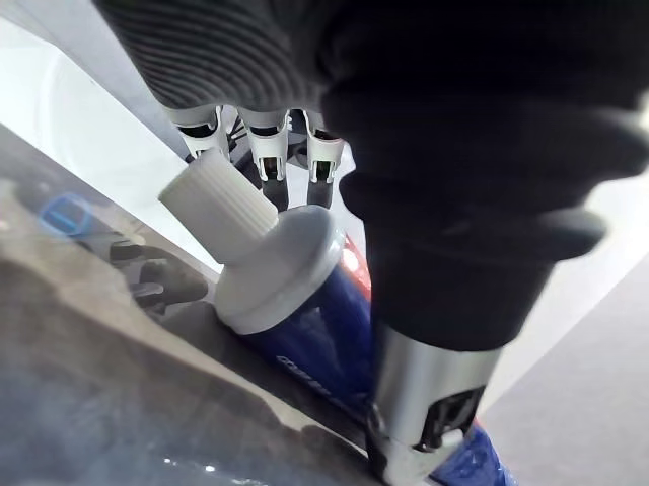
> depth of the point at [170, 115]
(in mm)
Approximately 101 mm.
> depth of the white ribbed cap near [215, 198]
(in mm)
Approximately 109 mm.
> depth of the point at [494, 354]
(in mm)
Approximately 79 mm.
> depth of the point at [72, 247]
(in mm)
Approximately 91 mm.
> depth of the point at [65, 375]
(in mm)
Approximately 69 mm.
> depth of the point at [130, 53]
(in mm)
Approximately 77 mm.
